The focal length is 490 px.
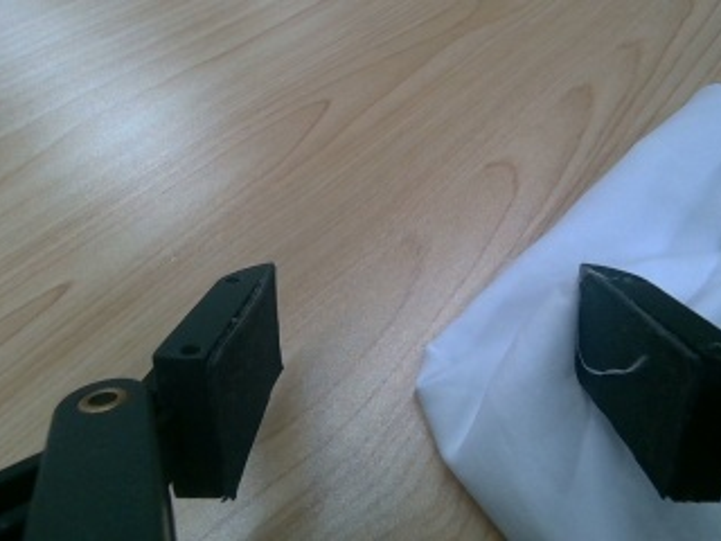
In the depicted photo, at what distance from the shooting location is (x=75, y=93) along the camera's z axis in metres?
0.18

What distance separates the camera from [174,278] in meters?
0.13

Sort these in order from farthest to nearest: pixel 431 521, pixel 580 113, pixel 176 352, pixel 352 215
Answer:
1. pixel 580 113
2. pixel 352 215
3. pixel 431 521
4. pixel 176 352

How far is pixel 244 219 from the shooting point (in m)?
0.14

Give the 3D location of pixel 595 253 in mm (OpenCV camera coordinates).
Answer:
(54, -4, 109)

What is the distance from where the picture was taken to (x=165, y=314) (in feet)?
0.42

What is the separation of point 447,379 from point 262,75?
5.25 inches

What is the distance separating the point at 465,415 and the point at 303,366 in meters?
0.04

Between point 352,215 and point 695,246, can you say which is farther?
point 352,215

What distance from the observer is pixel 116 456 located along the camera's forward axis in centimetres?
5.6

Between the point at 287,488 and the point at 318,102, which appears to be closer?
the point at 287,488

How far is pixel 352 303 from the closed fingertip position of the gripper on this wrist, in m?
0.02

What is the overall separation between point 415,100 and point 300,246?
0.232ft

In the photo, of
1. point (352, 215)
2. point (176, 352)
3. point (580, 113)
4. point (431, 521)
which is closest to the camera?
point (176, 352)

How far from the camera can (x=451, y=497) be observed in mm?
100

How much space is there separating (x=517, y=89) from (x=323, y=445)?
0.445ft

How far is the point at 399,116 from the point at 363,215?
44 mm

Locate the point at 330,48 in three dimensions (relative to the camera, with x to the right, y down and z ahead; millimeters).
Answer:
(-11, -85, 187)

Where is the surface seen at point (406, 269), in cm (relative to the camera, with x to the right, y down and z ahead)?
(1.2, 0.0, 13.1)

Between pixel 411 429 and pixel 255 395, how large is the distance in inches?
1.59

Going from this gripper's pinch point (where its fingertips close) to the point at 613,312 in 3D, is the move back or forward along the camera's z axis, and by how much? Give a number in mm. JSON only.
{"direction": "back", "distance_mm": 31}

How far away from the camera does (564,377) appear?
0.09m

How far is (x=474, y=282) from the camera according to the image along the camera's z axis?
0.421 feet

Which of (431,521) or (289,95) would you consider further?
(289,95)

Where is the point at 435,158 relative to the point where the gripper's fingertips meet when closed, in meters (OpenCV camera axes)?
(0.009, -0.043, 0.040)

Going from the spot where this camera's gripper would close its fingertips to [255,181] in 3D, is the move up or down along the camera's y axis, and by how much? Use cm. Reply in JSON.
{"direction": "up", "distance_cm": 3.5}

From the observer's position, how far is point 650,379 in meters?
0.07
